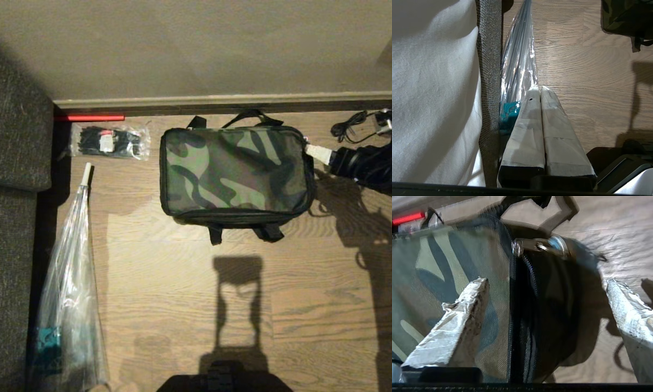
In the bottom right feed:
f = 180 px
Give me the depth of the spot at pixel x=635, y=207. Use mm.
226 mm
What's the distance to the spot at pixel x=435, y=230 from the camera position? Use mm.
186 mm
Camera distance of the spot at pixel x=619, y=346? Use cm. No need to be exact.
25 cm
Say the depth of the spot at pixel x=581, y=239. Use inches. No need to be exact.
11 in
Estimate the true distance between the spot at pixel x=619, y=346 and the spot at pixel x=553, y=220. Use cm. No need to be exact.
22 cm
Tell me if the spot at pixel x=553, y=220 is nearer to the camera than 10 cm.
no
